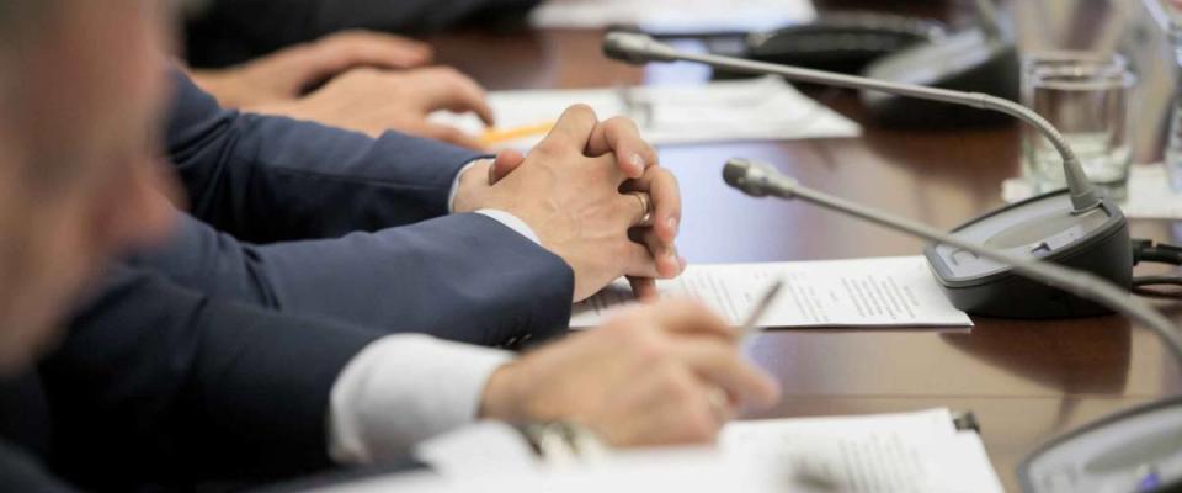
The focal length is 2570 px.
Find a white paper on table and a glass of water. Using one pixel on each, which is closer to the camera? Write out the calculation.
White paper on table: pixel (675, 111), depth: about 233.6 cm
Glass of water: pixel (1079, 117), depth: about 200.8 cm
Depths: 200.8 < 233.6
Answer: glass of water
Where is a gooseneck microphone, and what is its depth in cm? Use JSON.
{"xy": [1002, 228], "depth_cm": 174.7}
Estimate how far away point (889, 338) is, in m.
1.66
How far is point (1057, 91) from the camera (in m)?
2.01
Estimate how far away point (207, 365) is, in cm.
153.4
